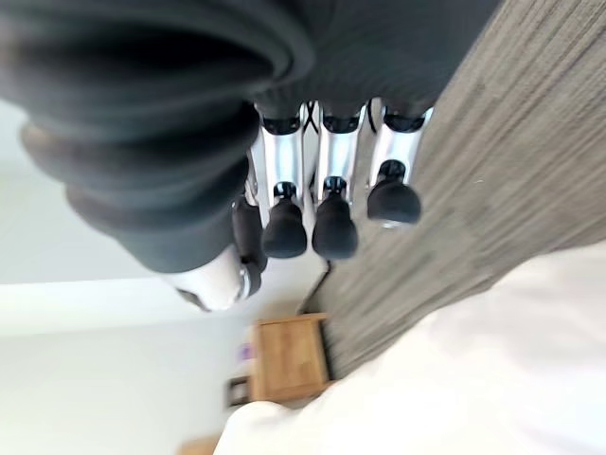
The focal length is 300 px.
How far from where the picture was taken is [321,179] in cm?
14.7

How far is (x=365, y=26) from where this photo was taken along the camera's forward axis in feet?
0.216

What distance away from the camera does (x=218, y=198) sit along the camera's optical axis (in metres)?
0.077

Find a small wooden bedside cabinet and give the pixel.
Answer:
(285, 358)

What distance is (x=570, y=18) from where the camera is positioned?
0.512 metres

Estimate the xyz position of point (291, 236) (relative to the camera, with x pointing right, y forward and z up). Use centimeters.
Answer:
(0.0, 13.5, 0.3)

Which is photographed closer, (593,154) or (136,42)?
(136,42)

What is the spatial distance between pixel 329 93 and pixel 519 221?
727 millimetres

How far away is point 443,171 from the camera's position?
823mm

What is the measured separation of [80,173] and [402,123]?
115mm

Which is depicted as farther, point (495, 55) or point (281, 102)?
point (495, 55)

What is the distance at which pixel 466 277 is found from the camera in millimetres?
776

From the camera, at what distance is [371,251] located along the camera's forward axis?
3.945ft

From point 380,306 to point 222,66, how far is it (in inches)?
47.45

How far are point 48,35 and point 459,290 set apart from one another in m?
0.913

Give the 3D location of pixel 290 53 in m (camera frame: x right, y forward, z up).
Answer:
(0.000, 0.065, 0.042)

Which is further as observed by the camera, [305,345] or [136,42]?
[305,345]

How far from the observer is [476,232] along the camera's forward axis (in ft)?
2.425
